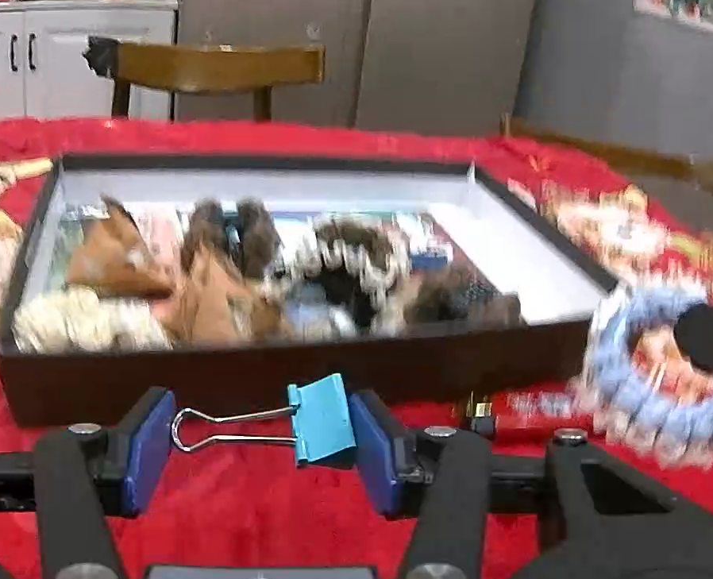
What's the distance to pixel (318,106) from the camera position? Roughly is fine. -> 142 centimeters
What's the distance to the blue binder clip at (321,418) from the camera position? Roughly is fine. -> 15 centimeters
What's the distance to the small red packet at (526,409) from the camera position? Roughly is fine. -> 26 centimeters
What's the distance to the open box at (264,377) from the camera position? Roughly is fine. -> 23 centimeters
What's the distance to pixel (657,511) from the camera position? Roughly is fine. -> 8 centimeters
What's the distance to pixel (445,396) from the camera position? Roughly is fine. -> 27 centimeters
